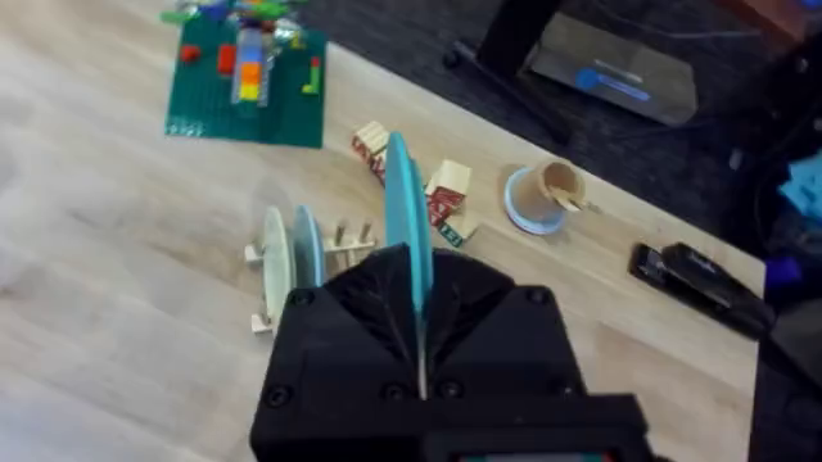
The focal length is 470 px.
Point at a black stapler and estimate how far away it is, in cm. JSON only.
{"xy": [677, 270], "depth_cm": 52.8}
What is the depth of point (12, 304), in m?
0.402
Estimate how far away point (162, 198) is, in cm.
46.3
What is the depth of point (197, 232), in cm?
45.9
